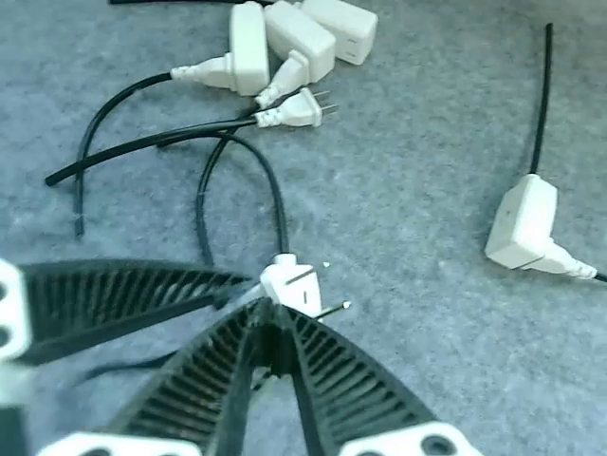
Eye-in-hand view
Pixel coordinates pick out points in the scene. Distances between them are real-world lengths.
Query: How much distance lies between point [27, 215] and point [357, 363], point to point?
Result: roughly 193 millimeters
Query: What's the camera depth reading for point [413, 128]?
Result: roughly 246 millimeters
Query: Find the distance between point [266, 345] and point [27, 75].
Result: roughly 214 millimeters
